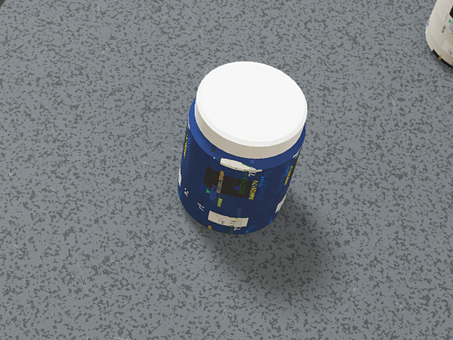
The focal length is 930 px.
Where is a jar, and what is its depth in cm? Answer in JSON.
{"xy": [241, 146], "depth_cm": 52.1}
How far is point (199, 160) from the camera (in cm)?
54.5
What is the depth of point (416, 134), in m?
0.667
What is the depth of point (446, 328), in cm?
57.3
